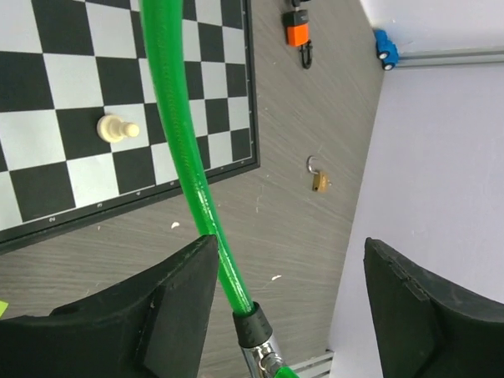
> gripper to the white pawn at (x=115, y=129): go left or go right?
left
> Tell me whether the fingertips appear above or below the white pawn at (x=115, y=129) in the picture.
below
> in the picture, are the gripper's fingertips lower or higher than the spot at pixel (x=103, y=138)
lower
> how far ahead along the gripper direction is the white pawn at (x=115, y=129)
5.2 inches
